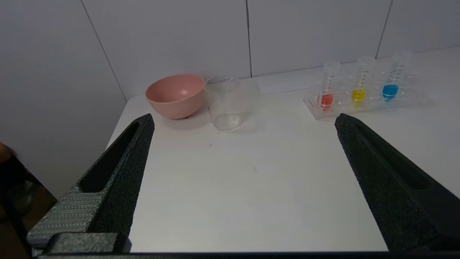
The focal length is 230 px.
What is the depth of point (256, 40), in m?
0.657
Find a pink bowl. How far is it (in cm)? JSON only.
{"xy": [174, 94], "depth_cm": 62.6}
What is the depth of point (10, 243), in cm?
107.7
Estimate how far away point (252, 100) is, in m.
0.596
